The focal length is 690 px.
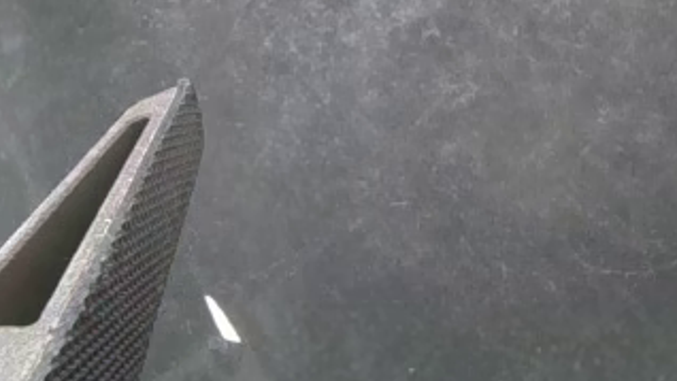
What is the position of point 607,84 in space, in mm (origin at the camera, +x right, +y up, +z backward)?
(95, 37, -234)

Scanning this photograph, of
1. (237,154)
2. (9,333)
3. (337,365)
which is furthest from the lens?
(237,154)

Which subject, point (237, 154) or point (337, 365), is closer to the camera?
point (337, 365)

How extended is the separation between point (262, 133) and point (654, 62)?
0.15 m

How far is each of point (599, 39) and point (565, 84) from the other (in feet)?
0.07

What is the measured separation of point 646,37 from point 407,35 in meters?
0.09

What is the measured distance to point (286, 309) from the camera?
25.3 cm

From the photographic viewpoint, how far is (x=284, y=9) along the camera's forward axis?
294mm

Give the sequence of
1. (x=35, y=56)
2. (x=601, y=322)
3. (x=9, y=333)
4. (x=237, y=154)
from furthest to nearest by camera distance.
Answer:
1. (x=35, y=56)
2. (x=237, y=154)
3. (x=601, y=322)
4. (x=9, y=333)

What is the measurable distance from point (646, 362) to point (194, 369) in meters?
0.15

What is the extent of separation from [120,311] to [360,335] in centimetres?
14.9

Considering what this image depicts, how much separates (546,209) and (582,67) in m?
0.05

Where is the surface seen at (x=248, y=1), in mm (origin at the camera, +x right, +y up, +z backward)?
(-39, 83, -303)

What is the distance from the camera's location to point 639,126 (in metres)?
0.23

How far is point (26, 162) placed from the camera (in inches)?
12.60

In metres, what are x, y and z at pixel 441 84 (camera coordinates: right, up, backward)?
(0.039, 0.040, -0.257)

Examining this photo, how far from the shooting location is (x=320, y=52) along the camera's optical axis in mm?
281

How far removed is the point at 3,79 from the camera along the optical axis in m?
0.34

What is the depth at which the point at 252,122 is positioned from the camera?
28.3 cm

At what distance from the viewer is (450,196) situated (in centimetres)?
24.3

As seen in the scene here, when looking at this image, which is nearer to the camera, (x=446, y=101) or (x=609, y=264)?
(x=609, y=264)

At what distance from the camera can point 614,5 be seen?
0.24 meters

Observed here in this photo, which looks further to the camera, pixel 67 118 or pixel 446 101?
pixel 67 118
